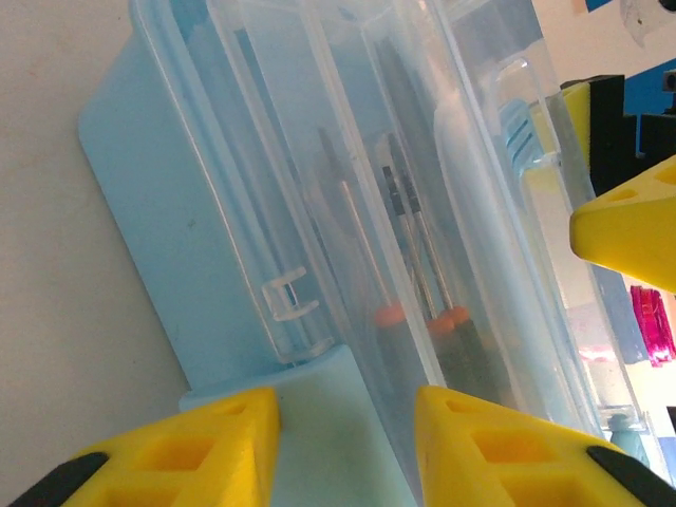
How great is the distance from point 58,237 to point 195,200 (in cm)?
5.7

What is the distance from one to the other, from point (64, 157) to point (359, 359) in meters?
0.120

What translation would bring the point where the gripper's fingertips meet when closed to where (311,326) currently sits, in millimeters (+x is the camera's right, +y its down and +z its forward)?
(-8, -17, 8)

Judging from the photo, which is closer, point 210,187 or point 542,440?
point 542,440

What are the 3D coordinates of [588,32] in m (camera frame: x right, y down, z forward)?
(0.366, -0.323, 0.601)

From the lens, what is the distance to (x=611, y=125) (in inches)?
7.92

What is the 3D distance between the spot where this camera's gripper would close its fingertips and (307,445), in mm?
12

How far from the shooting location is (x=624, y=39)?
1.900ft

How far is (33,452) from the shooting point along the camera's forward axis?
0.116 metres

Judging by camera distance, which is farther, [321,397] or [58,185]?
[58,185]

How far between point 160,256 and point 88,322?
0.032 m

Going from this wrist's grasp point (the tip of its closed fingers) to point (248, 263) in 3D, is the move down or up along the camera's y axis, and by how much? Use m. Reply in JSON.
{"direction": "up", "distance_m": 0.032}

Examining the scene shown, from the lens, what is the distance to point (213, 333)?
12.4 cm

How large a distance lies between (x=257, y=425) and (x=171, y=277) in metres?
0.072

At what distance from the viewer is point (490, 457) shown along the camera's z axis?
2.80 inches

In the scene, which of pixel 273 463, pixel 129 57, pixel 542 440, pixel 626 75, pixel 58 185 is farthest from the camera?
pixel 626 75

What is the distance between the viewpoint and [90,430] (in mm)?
127

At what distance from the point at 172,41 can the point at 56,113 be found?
7.3cm

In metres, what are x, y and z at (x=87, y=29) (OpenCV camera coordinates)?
(-0.096, -0.085, 0.157)

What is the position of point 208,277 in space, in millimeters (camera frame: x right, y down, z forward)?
(-37, 7, 118)

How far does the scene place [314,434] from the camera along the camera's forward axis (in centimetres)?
9.3

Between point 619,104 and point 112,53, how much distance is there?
0.746ft

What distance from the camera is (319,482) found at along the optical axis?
0.094 meters

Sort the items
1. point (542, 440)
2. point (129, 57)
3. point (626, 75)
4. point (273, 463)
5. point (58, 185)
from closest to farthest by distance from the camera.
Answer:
1. point (542, 440)
2. point (273, 463)
3. point (129, 57)
4. point (58, 185)
5. point (626, 75)

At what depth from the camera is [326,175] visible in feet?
0.336

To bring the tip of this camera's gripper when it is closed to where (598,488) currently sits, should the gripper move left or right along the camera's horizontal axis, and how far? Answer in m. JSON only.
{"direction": "right", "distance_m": 0.032}

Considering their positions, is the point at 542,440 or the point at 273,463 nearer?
the point at 542,440
